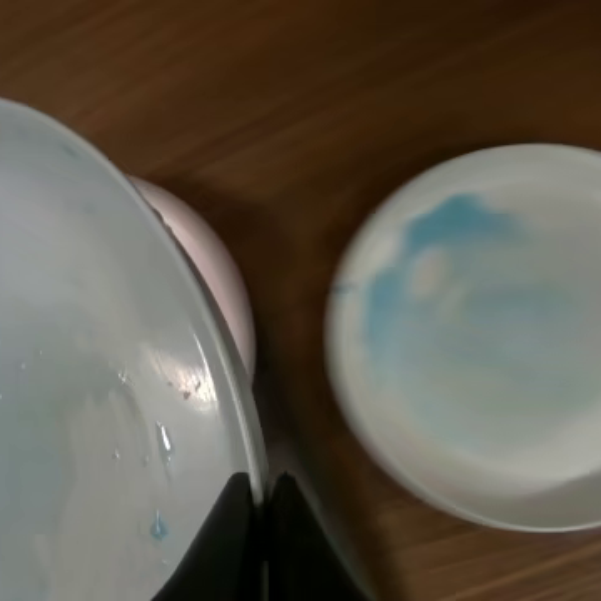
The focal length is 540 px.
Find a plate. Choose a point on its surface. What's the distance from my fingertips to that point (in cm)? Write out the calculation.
Where the fingertips would meet: at (262, 497), depth ≈ 9.5 cm
Plate: at (545, 333), depth ≈ 27.1 cm
Forward = object depth - fingertip depth = 27.1 - 9.5 = 17.6 cm
Right of the fingertips ≈ 14.1 cm
Down from the fingertips ≈ -1.7 cm
Distance = √(forward² + right² + down²) = √(17.6² + 14.1² + (-1.7)²) = 22.6 cm
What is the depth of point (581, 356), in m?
0.27
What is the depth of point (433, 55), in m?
0.30
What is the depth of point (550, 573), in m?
0.26
